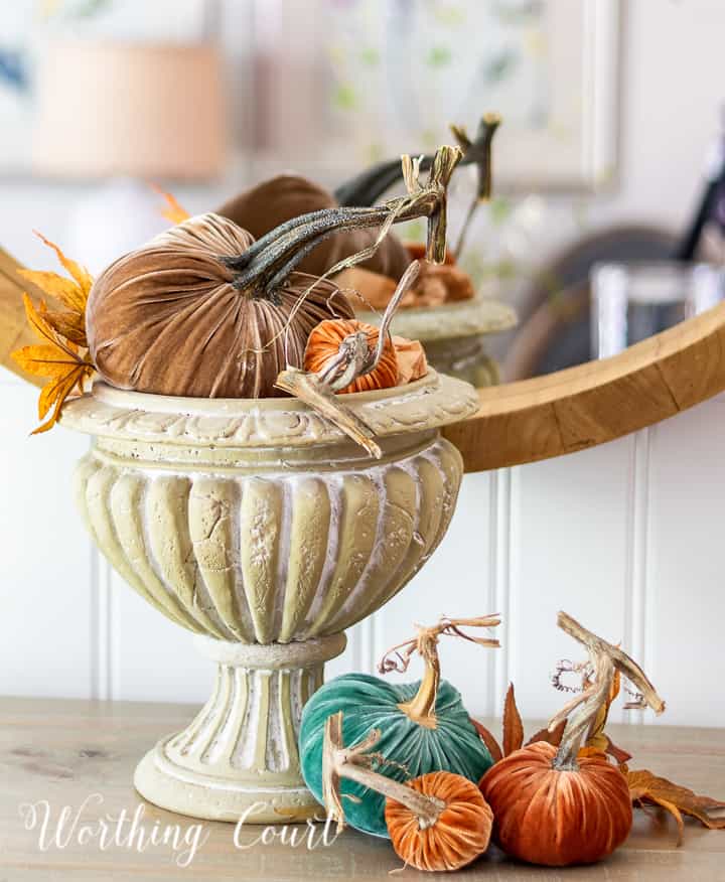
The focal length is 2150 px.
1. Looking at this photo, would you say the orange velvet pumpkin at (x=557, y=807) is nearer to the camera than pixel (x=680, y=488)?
Yes
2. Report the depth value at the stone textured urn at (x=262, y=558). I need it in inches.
The depth is 51.2 in.
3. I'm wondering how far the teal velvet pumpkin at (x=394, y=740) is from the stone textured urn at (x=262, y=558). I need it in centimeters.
About 13.6 cm.
